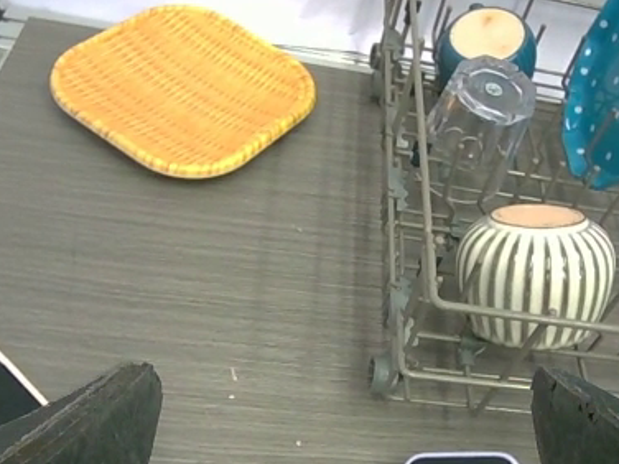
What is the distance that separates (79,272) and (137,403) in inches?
14.67

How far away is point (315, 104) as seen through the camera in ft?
2.104

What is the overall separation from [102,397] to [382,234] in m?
0.439

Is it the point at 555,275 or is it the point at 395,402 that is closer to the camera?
the point at 555,275

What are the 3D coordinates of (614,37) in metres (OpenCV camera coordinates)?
(0.278, -0.177, 0.587)

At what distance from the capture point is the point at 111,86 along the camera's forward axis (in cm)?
59.8

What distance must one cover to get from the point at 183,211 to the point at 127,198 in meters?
0.045

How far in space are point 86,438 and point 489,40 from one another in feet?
1.680

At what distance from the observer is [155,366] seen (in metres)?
0.441

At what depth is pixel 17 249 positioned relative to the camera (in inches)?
19.22

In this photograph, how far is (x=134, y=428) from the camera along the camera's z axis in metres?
0.131

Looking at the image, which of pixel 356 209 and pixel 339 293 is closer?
pixel 339 293

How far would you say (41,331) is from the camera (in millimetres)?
448

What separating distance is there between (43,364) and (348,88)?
1.289ft

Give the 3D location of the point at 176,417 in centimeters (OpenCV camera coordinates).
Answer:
(-8.6, 12.1, 41.9)

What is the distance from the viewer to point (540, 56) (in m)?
0.690

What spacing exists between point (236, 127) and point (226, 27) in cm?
13.4

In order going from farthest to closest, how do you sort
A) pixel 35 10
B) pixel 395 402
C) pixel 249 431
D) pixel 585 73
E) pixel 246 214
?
1. pixel 35 10
2. pixel 585 73
3. pixel 246 214
4. pixel 395 402
5. pixel 249 431

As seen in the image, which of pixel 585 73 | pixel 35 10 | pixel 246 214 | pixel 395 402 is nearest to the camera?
pixel 395 402

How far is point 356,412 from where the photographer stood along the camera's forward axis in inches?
17.18

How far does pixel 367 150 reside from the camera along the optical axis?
2.002 ft

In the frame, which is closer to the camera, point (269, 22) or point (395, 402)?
point (395, 402)

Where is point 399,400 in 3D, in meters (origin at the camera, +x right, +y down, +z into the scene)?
(0.063, 0.119, 0.443)
